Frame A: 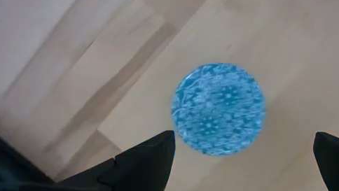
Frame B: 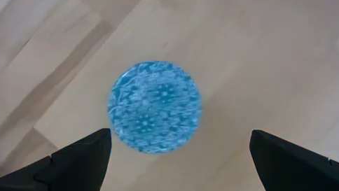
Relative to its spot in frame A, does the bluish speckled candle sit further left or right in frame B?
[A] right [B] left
[B] left

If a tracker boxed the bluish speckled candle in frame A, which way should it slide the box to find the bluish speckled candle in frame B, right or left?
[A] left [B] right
[A] left

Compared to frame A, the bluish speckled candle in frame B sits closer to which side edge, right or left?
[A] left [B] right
[A] left

